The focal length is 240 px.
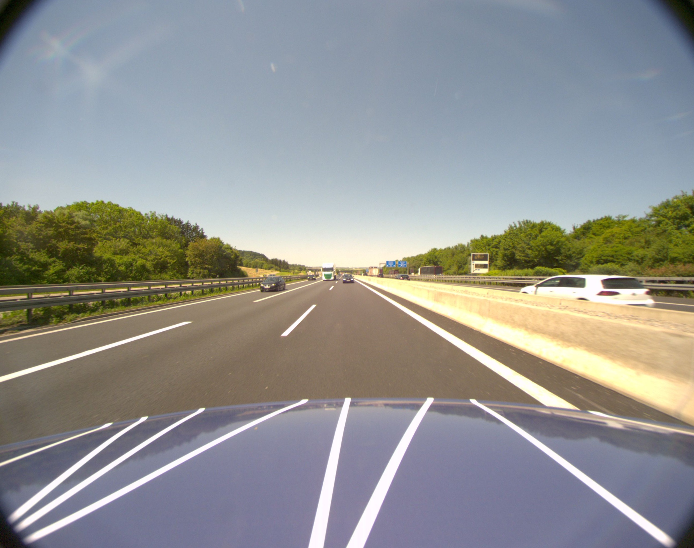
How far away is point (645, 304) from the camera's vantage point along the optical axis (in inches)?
252

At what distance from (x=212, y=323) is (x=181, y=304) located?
8.57 meters

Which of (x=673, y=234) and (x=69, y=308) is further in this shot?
(x=673, y=234)

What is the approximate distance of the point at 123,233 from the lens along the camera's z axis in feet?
161

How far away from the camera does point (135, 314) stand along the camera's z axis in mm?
11914

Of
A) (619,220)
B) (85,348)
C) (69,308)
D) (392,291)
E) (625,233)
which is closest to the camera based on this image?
(85,348)

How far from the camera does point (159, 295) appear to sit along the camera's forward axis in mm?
14382

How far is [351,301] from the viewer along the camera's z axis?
1410 cm

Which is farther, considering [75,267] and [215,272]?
[215,272]

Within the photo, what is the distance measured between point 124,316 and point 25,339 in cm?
423

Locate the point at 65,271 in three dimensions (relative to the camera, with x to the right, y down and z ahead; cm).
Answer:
(-3000, -50, 2589)

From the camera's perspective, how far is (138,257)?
112 feet

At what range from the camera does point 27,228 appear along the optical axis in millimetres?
24745

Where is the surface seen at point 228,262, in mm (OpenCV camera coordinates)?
(-29325, -3566, 59767)

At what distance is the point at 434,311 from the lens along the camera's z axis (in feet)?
29.8

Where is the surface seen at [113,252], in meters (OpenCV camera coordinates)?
(-31.82, -3.34, 33.06)

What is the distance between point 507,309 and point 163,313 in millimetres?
14035

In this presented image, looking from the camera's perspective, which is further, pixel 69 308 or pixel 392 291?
pixel 392 291

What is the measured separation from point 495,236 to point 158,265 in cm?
8175

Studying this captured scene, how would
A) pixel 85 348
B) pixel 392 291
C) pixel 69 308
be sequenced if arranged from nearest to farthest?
pixel 85 348
pixel 69 308
pixel 392 291

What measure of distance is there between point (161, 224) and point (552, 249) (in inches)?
3259

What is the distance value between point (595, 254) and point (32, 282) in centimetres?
7293

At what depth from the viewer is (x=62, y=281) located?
24.2 metres
